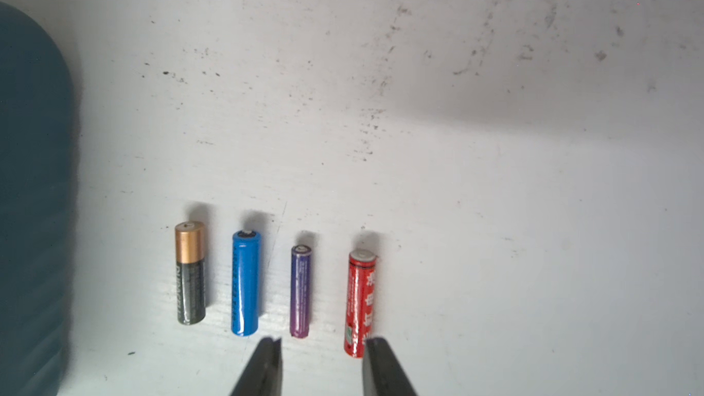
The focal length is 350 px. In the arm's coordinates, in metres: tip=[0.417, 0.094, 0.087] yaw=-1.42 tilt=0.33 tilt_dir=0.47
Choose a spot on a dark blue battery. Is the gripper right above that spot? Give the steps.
Dark blue battery: at (246, 272)
Spot straight below the gripper: (331, 244)
Gap right in the image ≈ -0.041 m
Gap up in the image ≈ -0.012 m
Image right, in the arm's axes = (cos(yaw), sin(yaw)) = (cos(-1.42), sin(-1.42)) = (0.150, -0.989)
Image up, in the arm's axes = (-sin(yaw), cos(yaw)) = (0.989, 0.150)
Move = gap right * image right + gap up * image up = -0.041 * (0.150, -0.989) + (-0.012) * (0.989, 0.150) = (-0.018, 0.039) m
Goal = tip + move = (0.417, 0.094) + (-0.018, 0.039) = (0.399, 0.133) m
Distance to move = sqrt((-0.018)^2 + 0.039^2) = 0.043 m
Lined up (within 0.02 m)? 0.043 >= 0.02, so no
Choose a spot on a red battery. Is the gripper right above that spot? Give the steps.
Red battery: at (362, 261)
Spot straight below the gripper: (331, 244)
Gap right in the image ≈ 0.015 m
Gap up in the image ≈ -0.003 m
Image right, in the arm's axes = (cos(yaw), sin(yaw)) = (cos(-1.42), sin(-1.42)) = (0.150, -0.989)
Image up, in the arm's axes = (-sin(yaw), cos(yaw)) = (0.989, 0.150)
Move = gap right * image right + gap up * image up = 0.015 * (0.150, -0.989) + (-0.003) * (0.989, 0.150) = (-0.001, -0.015) m
Goal = tip + move = (0.417, 0.094) + (-0.001, -0.015) = (0.416, 0.079) m
Distance to move = sqrt((-0.001)^2 + (-0.015)^2) = 0.015 m
Lined up (within 0.02 m)? 0.015 < 0.02, so yes
